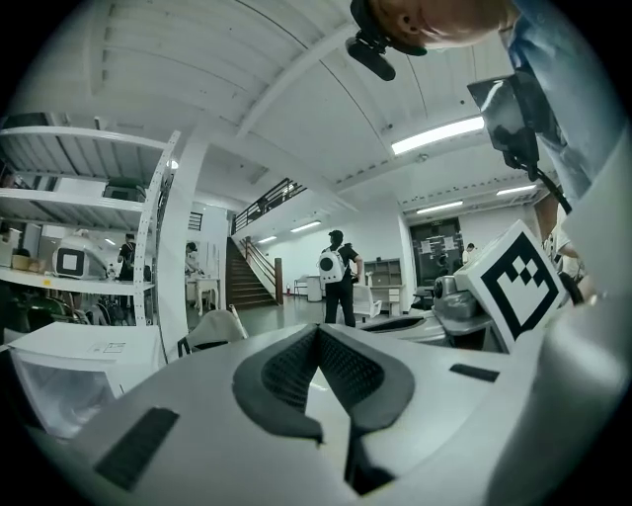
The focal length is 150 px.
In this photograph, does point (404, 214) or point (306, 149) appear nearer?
point (306, 149)

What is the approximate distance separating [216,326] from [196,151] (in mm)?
1622

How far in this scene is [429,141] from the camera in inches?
47.64

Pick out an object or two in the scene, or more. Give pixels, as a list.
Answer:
- microwave [68,377]

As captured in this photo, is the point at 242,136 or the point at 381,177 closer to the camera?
the point at 242,136

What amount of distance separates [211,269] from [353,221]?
142.97 inches

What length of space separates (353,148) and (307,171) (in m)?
0.817

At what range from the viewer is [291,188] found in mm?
4090

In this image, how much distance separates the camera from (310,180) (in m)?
2.368

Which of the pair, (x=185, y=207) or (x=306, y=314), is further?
(x=306, y=314)

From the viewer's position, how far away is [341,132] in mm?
1647

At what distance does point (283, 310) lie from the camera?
3161 mm

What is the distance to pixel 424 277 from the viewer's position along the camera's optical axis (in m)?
4.639

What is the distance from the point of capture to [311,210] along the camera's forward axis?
4.104 m

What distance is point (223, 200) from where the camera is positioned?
5.780 metres

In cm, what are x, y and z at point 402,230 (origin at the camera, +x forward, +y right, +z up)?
(339.0, 215.1, 57.1)

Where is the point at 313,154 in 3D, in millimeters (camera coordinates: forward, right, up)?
(2057, -34, 1528)

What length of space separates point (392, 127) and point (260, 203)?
15.745 ft
